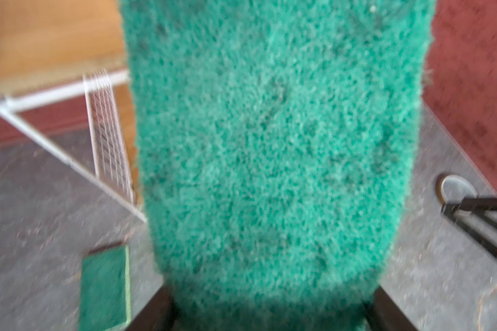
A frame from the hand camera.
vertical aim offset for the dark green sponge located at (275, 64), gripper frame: 3.0 in up
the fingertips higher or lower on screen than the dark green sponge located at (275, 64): lower
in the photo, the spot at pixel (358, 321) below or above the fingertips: below
